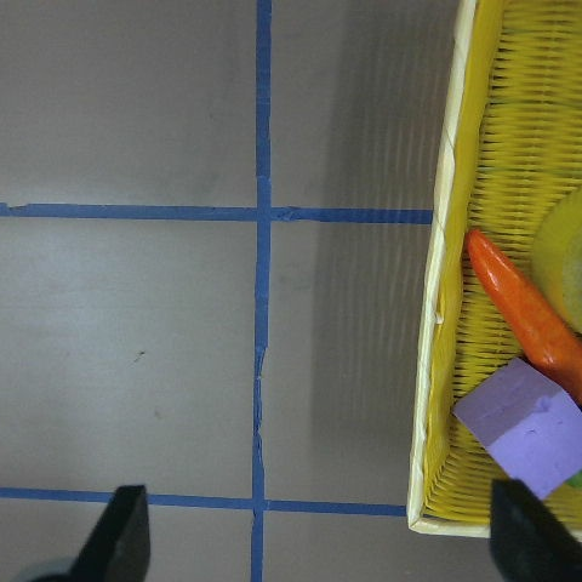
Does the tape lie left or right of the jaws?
right
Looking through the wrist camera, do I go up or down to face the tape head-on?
up
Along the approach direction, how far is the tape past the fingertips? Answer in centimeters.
around 20.1 cm
